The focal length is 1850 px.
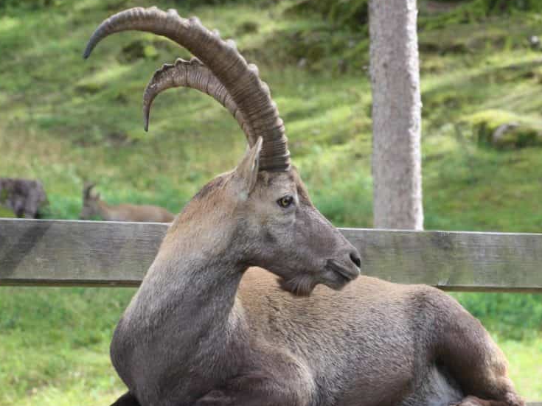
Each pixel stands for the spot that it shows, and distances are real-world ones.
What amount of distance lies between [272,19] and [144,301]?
36.4 meters

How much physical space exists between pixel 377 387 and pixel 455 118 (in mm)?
26102

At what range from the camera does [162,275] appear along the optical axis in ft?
22.6

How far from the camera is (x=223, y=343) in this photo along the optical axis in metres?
6.78

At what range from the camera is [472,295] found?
19314 millimetres

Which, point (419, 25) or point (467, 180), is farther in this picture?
point (419, 25)

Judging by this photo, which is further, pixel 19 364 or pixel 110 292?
pixel 110 292

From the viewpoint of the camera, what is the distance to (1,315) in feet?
55.8

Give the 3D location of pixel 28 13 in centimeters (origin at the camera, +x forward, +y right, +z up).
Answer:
(4513, -588, 460)

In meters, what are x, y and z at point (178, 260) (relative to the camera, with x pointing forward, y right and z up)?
(6.88, -0.34, -0.21)

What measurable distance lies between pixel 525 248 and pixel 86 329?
304 inches

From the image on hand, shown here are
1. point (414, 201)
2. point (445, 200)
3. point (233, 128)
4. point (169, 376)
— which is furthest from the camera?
point (233, 128)

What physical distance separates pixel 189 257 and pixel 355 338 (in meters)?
1.10

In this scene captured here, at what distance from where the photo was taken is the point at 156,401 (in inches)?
267

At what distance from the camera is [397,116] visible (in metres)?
14.0

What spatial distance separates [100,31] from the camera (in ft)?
20.3

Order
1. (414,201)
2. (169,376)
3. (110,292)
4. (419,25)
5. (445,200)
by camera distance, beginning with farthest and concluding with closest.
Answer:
(419,25)
(445,200)
(110,292)
(414,201)
(169,376)

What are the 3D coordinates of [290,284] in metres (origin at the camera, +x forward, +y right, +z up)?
(7.04, 0.08, -0.31)

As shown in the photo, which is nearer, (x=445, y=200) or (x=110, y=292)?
(x=110, y=292)

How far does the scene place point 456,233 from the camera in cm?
950

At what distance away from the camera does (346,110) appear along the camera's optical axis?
34649 mm

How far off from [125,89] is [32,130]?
3913 mm

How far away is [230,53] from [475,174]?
2307 centimetres
